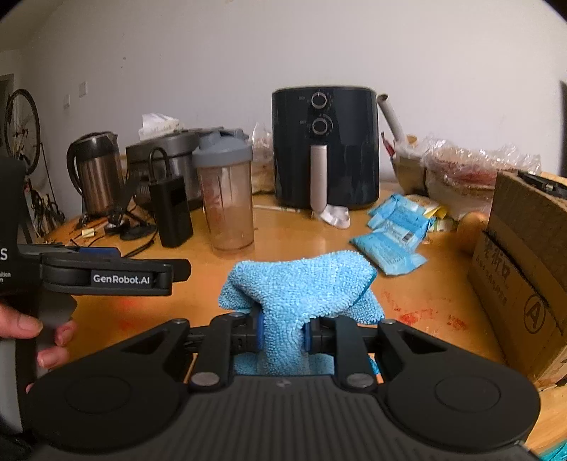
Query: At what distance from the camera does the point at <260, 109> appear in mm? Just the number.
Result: 950
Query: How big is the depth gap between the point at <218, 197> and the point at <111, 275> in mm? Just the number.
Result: 259
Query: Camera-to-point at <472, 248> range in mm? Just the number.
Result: 365
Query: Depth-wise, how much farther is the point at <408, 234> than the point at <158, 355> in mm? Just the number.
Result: 357
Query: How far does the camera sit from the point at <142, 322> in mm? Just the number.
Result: 288
